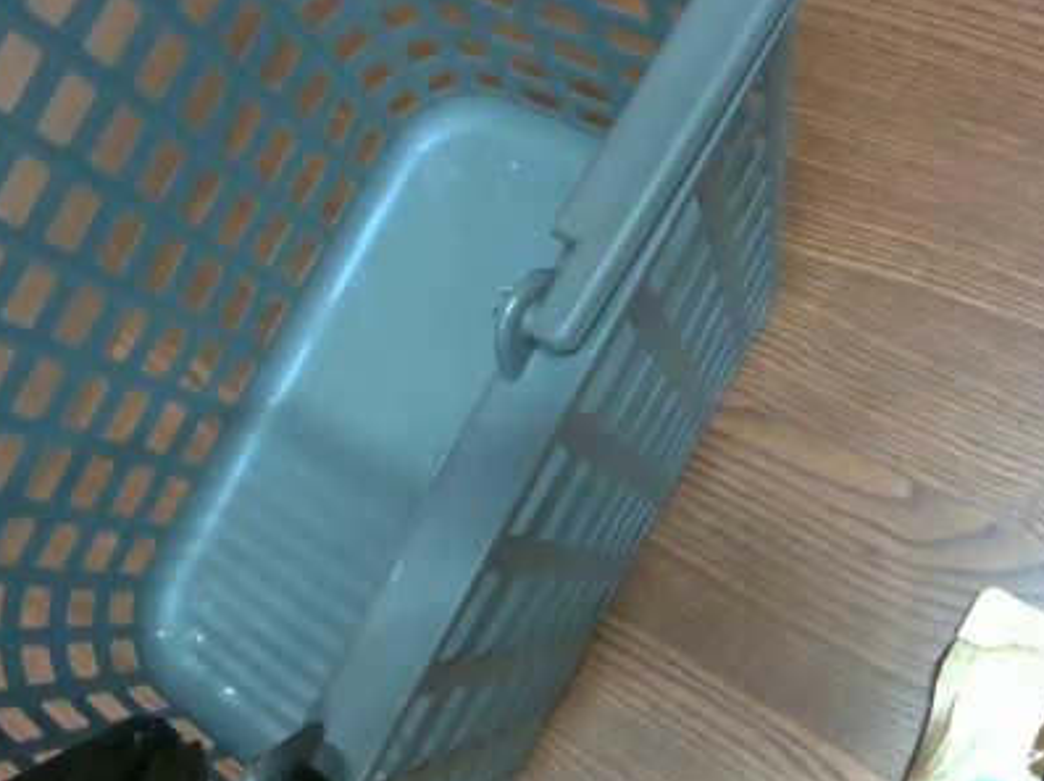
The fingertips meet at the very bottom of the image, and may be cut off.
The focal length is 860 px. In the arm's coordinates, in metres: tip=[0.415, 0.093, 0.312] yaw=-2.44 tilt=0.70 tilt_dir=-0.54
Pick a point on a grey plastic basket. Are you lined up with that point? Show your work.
Grey plastic basket: pixel (266, 277)
Going straight down, the gripper lands at: (773, 674)
Gap right in the image ≈ -0.244 m
Gap up in the image ≈ 0.196 m
Image right, in the arm's axes = (cos(yaw), sin(yaw)) = (cos(-2.44), sin(-2.44)) = (-0.764, -0.645)
Image up, in the arm's axes = (-sin(yaw), cos(yaw)) = (0.645, -0.764)
Move = gap right · image right + gap up · image up = -0.244 · (-0.764, -0.645) + 0.196 · (0.645, -0.764) = (0.313, 0.008) m
Target = tip + move = (0.415, 0.093) + (0.313, 0.008) = (0.728, 0.101) m
Length of the move = √(0.313² + 0.008²) = 0.313 m
Lined up (within 0.02 m)? 0.313 ≥ 0.02, so no
